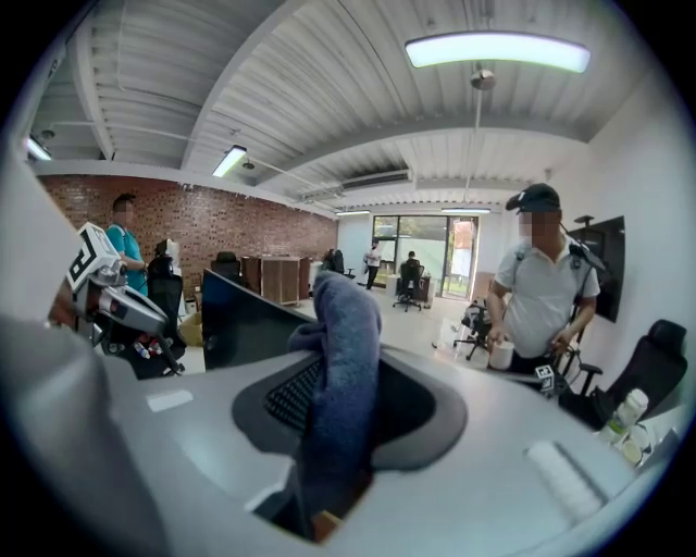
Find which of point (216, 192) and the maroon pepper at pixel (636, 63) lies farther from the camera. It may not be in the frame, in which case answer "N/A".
N/A

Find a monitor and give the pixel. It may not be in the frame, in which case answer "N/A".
(241, 321)

